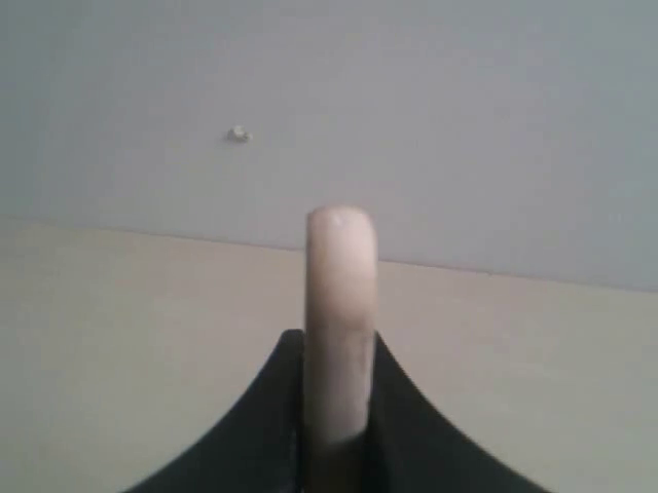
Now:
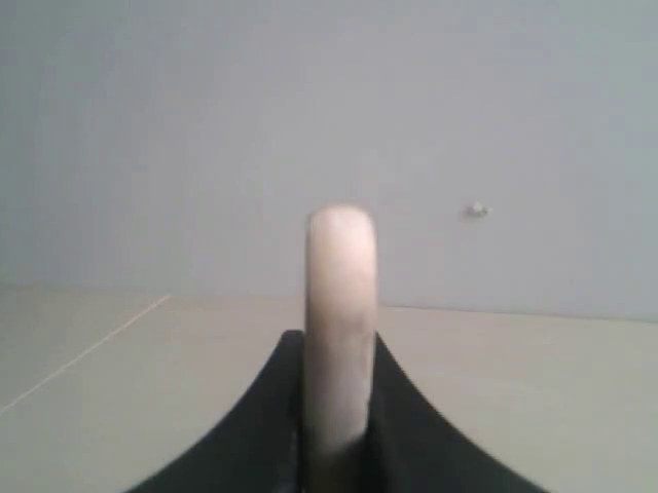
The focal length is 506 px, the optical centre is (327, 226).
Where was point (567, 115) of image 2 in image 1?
[321, 41]
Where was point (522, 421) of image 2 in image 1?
[228, 359]
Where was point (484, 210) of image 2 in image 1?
[245, 135]
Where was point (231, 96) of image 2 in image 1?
out of view
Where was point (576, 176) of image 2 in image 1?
[330, 110]
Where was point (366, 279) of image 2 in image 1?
moved
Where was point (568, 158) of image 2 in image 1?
[323, 90]
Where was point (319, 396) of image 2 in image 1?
moved
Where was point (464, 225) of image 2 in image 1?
[228, 154]
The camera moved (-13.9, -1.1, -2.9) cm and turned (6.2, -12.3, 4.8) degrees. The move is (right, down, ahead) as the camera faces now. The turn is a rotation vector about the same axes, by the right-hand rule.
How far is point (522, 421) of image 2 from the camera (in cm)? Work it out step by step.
In image 1: (228, 359)
Lens distortion: small
Corrected for the turn = (228, 359) rotated by (-6.2, 12.3, -4.8) degrees = (350, 420)
Shift in x = 350 - 522 = -172 px
Pixels from centre = 350 - 327 = 23 px
Depth = (focal length × move right - pixels from centre × move ahead) / shift = (506 × (-13.9) - 23 × (-2.9)) / (-172) = (-7033.4 - (-66.7)) / (-172) = -6966.7 / (-172) = 40.5 cm
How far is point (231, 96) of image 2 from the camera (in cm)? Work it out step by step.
In image 1: out of view, so can't triangulate
Estimated depth ≈ 62.6 cm
